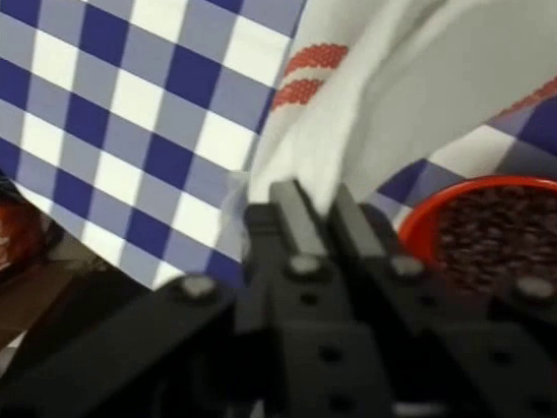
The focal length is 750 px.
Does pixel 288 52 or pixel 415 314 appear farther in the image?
pixel 288 52

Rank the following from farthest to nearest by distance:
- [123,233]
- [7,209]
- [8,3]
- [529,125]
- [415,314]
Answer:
[7,209], [123,233], [8,3], [529,125], [415,314]

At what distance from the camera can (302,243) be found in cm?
14.4

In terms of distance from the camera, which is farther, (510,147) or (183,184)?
(183,184)

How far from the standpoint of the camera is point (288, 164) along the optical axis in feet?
0.557

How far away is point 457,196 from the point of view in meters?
0.534

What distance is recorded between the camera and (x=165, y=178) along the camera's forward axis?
0.653 m

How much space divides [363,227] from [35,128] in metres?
0.580

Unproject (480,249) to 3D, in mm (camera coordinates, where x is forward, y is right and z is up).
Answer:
(550, 138, -27)

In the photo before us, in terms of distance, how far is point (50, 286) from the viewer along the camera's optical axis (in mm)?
1744

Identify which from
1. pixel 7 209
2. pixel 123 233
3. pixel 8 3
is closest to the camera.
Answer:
pixel 8 3

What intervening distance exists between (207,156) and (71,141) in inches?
5.46

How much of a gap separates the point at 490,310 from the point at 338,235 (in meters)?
0.033

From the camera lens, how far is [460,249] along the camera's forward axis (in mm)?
554

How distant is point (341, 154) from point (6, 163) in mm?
619

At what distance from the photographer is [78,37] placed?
0.597 metres

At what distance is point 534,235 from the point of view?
21.05 inches

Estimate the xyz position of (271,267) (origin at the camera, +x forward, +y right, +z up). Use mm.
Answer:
(139, -2, -11)

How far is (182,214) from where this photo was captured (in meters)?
0.668

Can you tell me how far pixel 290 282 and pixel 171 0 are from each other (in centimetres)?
46.2

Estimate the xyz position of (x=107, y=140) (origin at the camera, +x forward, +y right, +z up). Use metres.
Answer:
(0.652, -0.153, 0.061)

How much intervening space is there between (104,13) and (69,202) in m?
0.214

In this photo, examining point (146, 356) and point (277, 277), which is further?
point (277, 277)
